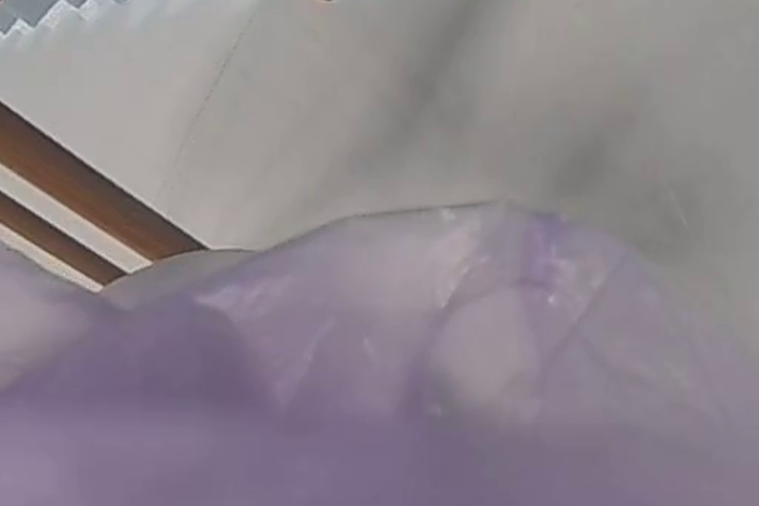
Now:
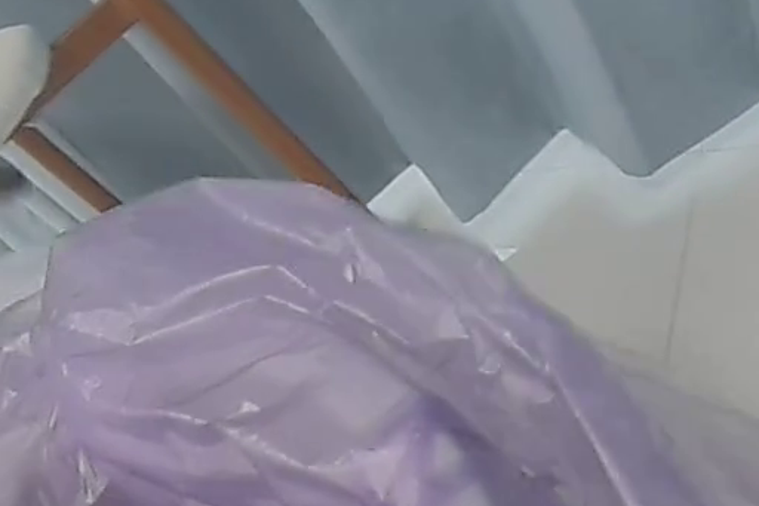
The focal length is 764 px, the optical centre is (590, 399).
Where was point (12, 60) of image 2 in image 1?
out of view
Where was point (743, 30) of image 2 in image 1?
out of view
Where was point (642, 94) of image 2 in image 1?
out of view
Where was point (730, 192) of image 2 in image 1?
out of view
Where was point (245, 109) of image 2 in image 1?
out of view
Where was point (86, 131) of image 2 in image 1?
out of view
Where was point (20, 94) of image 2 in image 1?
out of view
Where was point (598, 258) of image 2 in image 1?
out of view
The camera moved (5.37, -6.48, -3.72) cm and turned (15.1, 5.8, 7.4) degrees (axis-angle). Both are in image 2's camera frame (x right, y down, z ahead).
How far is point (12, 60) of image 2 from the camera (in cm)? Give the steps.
Match in image 1: out of view, so can't triangulate
Depth: about 42.9 cm
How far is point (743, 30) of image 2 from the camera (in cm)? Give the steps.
Match in image 1: out of view, so can't triangulate
Depth: about 62.7 cm
